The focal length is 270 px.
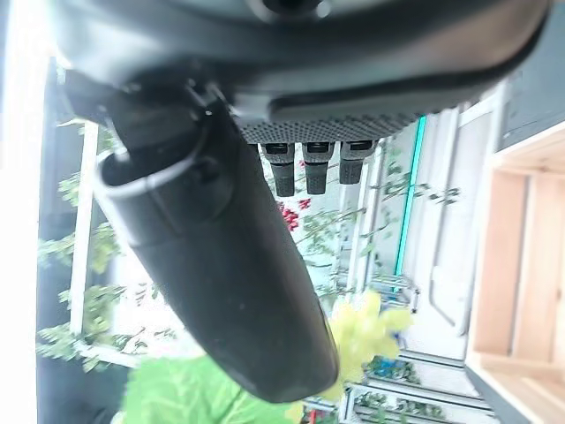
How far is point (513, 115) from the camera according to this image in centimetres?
57.8

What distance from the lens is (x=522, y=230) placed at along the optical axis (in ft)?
1.396

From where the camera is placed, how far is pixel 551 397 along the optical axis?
1.170 ft

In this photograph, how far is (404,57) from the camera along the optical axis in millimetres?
45

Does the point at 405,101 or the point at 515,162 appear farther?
the point at 515,162

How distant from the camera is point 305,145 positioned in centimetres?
14.1

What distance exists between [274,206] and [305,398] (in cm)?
7.4

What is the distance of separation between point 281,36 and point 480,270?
0.523 m

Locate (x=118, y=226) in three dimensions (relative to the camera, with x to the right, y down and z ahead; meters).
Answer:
(-0.037, 0.002, 0.060)

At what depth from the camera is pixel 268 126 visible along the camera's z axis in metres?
0.071

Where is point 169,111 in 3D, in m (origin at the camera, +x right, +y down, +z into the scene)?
(-0.022, -0.021, 0.052)

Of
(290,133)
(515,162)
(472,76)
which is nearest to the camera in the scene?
(472,76)

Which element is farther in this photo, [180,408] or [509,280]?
[509,280]

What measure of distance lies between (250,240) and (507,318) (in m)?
0.535

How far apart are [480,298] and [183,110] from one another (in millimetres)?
534

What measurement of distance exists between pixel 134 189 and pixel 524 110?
29.39 inches

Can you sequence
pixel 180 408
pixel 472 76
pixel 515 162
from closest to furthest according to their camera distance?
pixel 472 76 → pixel 180 408 → pixel 515 162

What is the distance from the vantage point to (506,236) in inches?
16.98

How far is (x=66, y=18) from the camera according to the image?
38 mm

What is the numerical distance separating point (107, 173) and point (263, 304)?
4.9 centimetres

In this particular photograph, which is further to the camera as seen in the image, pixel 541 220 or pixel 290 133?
pixel 541 220

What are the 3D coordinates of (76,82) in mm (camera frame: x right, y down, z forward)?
(-36, -24, 47)

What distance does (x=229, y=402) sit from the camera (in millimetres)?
167
